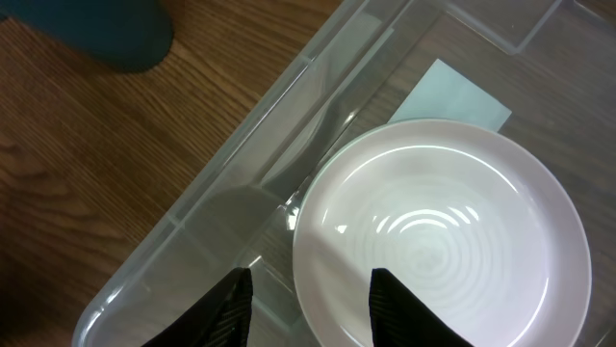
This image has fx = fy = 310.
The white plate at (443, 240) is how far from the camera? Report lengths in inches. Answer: That's 8.9 in.
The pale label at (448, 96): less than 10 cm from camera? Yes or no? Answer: No.
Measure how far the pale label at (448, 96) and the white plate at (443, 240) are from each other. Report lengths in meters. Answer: Roughly 0.112 m.
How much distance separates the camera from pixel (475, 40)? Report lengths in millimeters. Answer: 249 mm, roughly.
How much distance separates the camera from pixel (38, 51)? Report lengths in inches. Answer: Roughly 11.2 in from the viewpoint.
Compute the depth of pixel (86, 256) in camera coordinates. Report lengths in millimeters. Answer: 265 mm, roughly.
